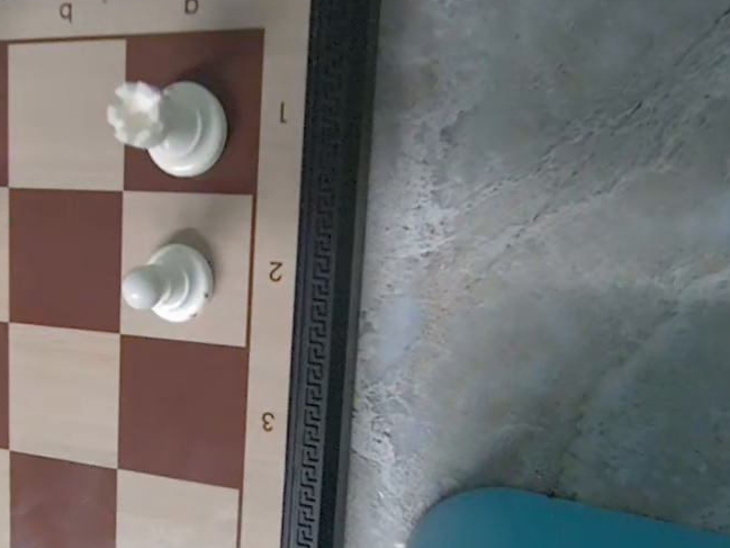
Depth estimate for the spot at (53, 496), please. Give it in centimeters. 18
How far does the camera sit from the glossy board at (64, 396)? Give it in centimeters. 17
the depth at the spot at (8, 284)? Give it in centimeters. 18
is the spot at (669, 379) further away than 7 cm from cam yes
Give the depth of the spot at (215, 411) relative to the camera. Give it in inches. 7
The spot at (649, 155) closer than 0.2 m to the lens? yes
